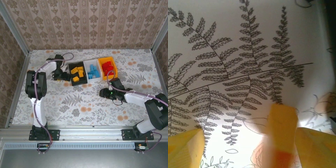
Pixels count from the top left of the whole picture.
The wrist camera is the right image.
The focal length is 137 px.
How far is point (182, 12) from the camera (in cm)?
6.7
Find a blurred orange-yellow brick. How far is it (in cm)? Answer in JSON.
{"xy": [282, 120], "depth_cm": 9.0}
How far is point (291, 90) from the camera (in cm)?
9.0
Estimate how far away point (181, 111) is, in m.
0.085
